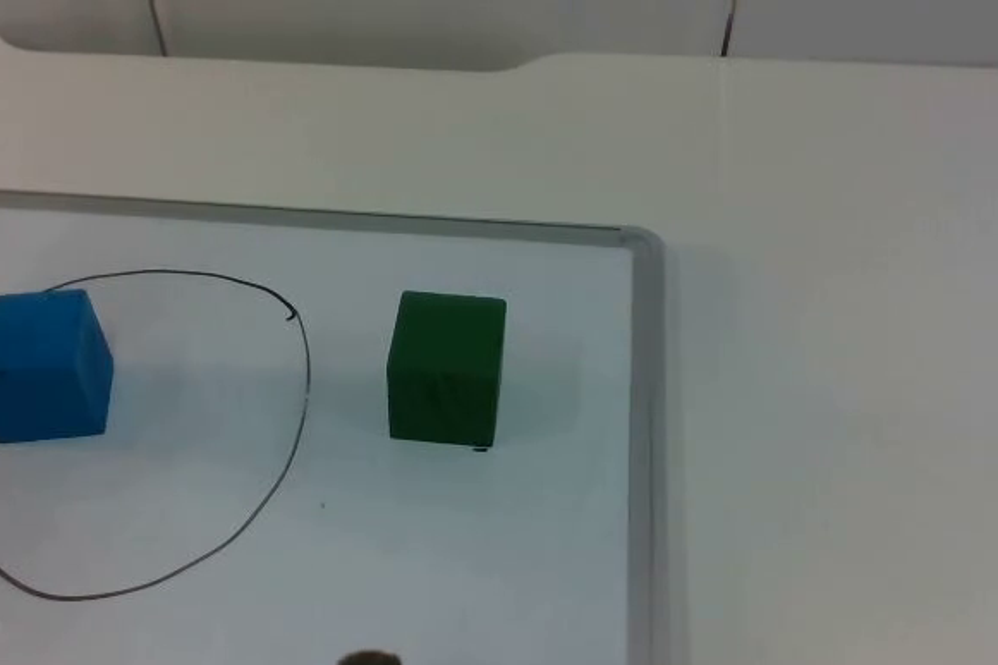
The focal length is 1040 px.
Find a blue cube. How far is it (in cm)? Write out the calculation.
Location: (42, 365)
Edge pixels: (29, 292), (42, 441)
Apparent span = sqrt((42 - 29)^2 + (441 - 292)^2) = 150 px
True span ≈ 6.8 cm
Depth = focal length * true span / apparent span = 1040 * 6.8 / 150 = 47.1 cm
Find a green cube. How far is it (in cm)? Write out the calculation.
Location: (445, 365)
Edge pixels: (437, 442), (451, 295)
Apparent span = sqrt((451 - 437)^2 + (442 - 295)^2) = 148 px
True span ≈ 6.8 cm
Depth = focal length * true span / apparent span = 1040 * 6.8 / 148 = 47.8 cm
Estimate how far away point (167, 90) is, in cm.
69.5
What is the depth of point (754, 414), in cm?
50.1
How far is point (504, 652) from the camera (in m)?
0.414
